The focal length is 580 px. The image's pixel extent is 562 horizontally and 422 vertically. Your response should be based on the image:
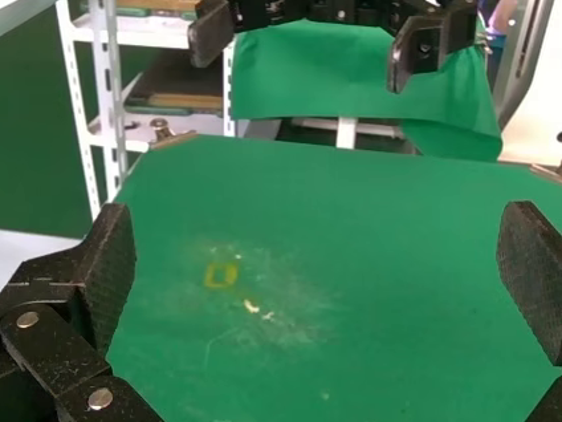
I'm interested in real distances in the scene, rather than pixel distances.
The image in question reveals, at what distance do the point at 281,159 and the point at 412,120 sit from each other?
741mm

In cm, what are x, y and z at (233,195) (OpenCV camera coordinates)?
(-5.7, -1.9, 70.1)

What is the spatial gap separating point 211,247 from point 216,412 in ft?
0.65

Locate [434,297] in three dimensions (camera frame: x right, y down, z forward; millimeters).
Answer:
(153, 86, 585)

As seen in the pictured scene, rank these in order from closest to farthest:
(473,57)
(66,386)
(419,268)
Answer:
1. (66,386)
2. (419,268)
3. (473,57)

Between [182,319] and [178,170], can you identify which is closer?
[182,319]

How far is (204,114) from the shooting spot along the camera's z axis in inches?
69.66

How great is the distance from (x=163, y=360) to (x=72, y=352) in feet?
1.38

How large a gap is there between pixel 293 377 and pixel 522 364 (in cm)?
20.9

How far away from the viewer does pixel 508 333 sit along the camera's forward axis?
0.55 meters

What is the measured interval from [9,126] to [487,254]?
2224 millimetres

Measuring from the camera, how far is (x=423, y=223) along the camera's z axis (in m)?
0.68

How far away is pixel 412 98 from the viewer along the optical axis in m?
1.35

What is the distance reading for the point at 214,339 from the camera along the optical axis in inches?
20.63

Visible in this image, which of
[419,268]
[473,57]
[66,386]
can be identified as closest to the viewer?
[66,386]

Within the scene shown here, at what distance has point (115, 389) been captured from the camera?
91 millimetres

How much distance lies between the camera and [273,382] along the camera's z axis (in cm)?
49.1

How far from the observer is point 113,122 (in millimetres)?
674

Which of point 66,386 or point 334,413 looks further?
point 334,413

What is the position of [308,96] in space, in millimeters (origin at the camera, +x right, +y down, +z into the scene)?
(64, -274, 1366)

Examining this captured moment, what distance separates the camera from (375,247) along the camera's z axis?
0.64m

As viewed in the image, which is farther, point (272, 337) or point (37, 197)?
point (37, 197)

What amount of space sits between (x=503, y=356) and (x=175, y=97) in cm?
146.6
